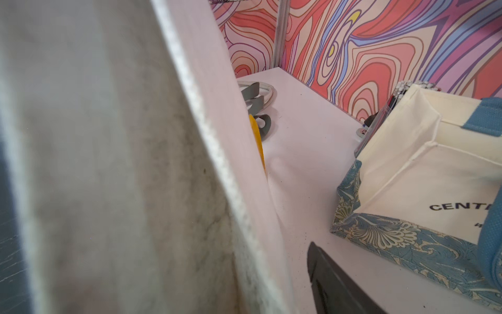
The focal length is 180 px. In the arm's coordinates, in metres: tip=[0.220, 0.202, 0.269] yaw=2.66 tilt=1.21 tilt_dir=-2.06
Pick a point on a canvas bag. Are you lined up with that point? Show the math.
Canvas bag: pixel (419, 188)
Where the gripper would land if lowered vertically: (238, 307)
Error right in the image ≈ 0.218 m
Error up in the image ≈ 0.096 m
Image right, in the arm's axes = (cos(yaw), sin(yaw)) = (cos(2.66), sin(2.66)) = (-0.886, 0.463)
Image up, in the arm's axes = (-sin(yaw), cos(yaw)) = (-0.463, -0.886)
Move = error right × image right + error up × image up = 0.218 × (-0.886, 0.463) + 0.096 × (-0.463, -0.886) = (-0.238, 0.016) m
Target = tip + move = (0.220, 0.202) + (-0.238, 0.016) = (-0.018, 0.218) m
Length of the move = √((-0.238)² + 0.016²) = 0.239 m
Lined up (within 0.02 m)? 0.239 ≥ 0.02, so no
